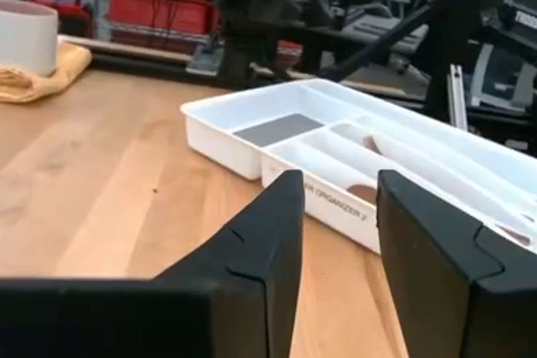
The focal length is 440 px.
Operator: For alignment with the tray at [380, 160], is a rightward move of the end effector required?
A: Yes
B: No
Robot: A: Yes
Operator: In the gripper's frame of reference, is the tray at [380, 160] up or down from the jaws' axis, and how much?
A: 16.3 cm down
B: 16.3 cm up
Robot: A: 16.3 cm down
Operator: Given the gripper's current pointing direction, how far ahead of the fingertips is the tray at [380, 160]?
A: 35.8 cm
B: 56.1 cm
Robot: A: 35.8 cm
